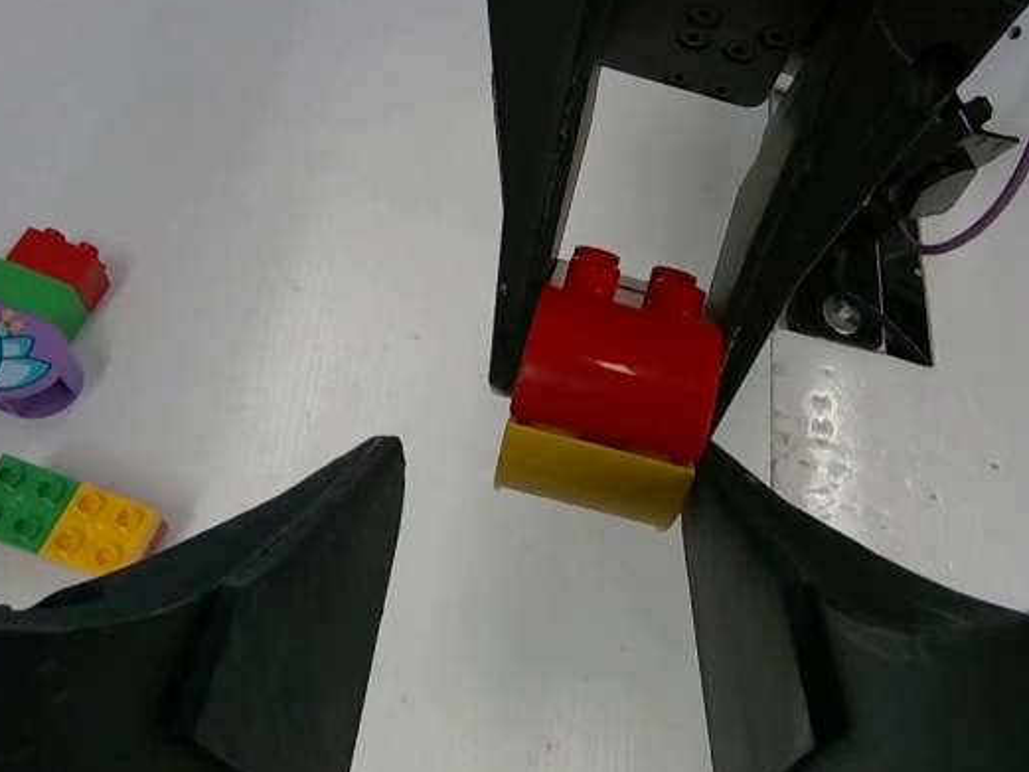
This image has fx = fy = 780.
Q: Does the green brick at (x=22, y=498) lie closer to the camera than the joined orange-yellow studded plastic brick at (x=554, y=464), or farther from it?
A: Farther
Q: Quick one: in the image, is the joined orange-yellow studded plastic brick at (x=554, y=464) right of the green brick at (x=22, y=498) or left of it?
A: Right
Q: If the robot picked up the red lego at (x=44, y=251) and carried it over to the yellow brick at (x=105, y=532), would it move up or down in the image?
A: Down
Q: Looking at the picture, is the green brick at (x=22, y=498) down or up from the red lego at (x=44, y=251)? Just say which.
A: Down
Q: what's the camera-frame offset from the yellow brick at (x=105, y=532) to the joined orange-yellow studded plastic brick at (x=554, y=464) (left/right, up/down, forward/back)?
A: 7.2 in right, then 2.0 in up, then 7.2 in back
